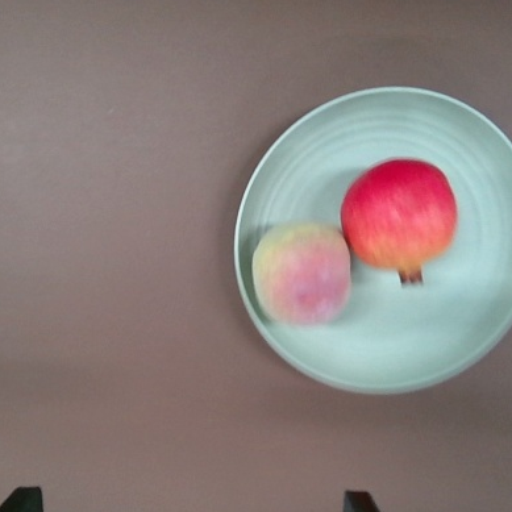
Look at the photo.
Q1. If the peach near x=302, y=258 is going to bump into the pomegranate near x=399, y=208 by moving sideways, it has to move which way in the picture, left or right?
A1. Right.

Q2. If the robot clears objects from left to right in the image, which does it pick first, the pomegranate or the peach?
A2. The peach.

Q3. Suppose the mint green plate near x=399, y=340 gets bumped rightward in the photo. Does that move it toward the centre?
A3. No.

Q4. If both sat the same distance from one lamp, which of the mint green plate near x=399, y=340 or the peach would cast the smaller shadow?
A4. The peach.

